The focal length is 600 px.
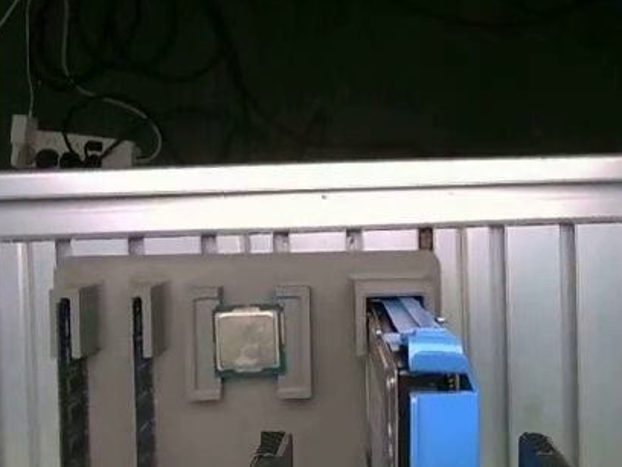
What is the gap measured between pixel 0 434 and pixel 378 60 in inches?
38.03

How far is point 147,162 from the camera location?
3.901 ft

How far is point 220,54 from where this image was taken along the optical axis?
117.3 centimetres

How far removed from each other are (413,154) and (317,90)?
22.3 cm

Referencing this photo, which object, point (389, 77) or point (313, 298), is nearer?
point (313, 298)

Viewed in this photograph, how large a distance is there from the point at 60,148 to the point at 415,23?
717 mm

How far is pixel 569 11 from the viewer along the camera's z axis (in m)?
1.127

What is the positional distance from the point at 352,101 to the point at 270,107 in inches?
6.25

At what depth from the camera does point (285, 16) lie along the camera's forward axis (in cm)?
116.0

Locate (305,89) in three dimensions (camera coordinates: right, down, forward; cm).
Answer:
(-0.9, -27.8, 116.3)

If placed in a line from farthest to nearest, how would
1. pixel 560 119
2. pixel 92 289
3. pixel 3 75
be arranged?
pixel 3 75, pixel 560 119, pixel 92 289

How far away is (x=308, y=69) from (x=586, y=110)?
21.64 inches

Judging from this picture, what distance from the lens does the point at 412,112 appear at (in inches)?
45.32

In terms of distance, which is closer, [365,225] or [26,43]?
[365,225]

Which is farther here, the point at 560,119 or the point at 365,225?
the point at 560,119

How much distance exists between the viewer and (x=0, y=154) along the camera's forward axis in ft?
3.976

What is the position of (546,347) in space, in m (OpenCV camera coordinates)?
(0.132, 0.064, 0.329)

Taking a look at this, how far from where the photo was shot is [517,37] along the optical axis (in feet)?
3.723

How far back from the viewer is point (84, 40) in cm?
119.5

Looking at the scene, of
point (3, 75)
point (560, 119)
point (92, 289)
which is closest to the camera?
point (92, 289)

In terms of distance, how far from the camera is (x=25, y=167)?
1176 millimetres

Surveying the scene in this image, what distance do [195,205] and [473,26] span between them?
966 millimetres

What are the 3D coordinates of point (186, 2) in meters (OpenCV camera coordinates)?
(-0.237, -0.445, 1.174)
